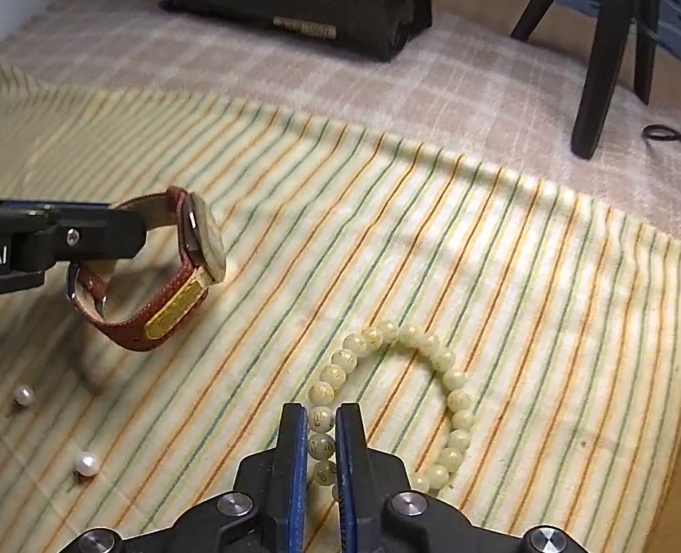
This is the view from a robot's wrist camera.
- What's farther from the viewpoint: pixel (214, 535) or pixel (100, 347)?
- Pixel (100, 347)
- Tell me whether pixel (428, 446) is closer to the camera than pixel (79, 551).
- No
- What is the depth value of pixel (666, 410)? Give it in millimeters.
- Around 135 mm
- Check: pixel (11, 300) nearer than 360 mm to camera?
- Yes
- Estimate the camera's range to pixel (551, 196). Give it in millimeters.
- Around 183 mm
